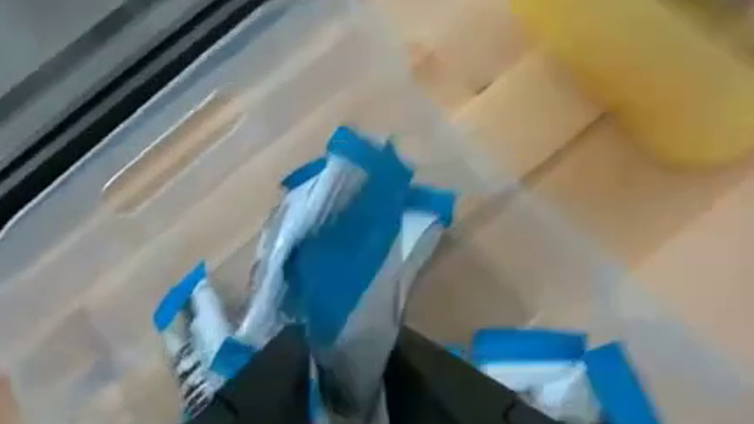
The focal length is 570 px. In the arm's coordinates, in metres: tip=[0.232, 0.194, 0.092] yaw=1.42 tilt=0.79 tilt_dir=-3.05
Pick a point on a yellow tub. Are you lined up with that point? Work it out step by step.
Yellow tub: pixel (702, 102)
Going straight down, the gripper lands at: (392, 414)
Error right in the image ≈ 0.097 m
Error up in the image ≈ 0.076 m
Image right, in the arm's axes = (cos(yaw), sin(yaw)) = (cos(1.42), sin(1.42)) = (0.150, 0.989)
Image up, in the arm's axes = (-sin(yaw), cos(yaw)) = (-0.989, 0.150)
Move = error right × image right + error up × image up = 0.097 × (0.150, 0.989) + 0.076 × (-0.989, 0.150) = (-0.061, 0.107) m
New position = tip + move = (0.232, 0.194) + (-0.061, 0.107) = (0.171, 0.301) m
Distance to move = √((-0.061)² + 0.107²) = 0.123 m
Lined up (within 0.02 m)? 0.123 ≥ 0.02, so no
